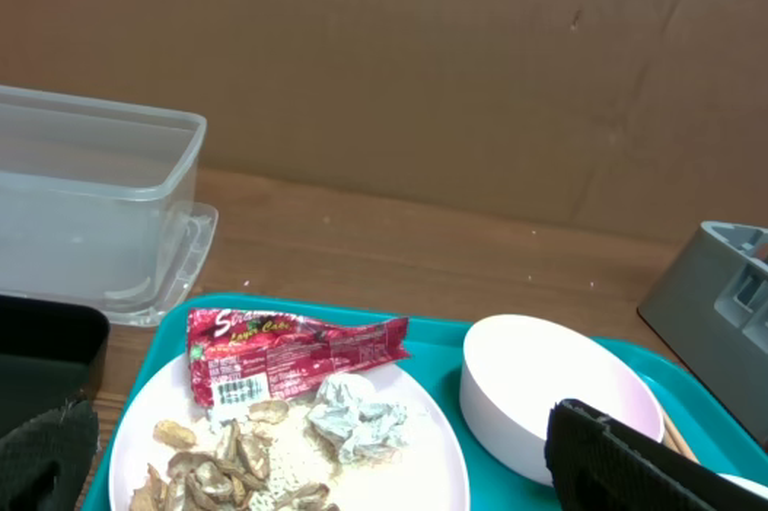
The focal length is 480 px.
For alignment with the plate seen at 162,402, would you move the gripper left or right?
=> Easy: left.
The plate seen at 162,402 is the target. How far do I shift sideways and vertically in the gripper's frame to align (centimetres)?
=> The alignment correction needed for the plate seen at 162,402 in the end effector's frame is 9.3 cm left and 12.7 cm down.
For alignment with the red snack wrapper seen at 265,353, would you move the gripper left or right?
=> Easy: left.
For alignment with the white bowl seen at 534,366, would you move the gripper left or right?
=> Easy: right.
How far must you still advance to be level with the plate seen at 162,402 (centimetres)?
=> About 13.5 cm, forward only.
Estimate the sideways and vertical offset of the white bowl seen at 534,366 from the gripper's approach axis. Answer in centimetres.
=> It's 15.7 cm right and 15.9 cm down in the gripper's frame.
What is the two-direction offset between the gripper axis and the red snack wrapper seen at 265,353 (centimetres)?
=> It's 3.4 cm left and 10.8 cm down.
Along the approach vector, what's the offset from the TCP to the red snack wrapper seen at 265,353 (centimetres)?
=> Something like 15.7 cm.
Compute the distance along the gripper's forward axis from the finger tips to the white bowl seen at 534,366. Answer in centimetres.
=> Around 20.6 cm to go.
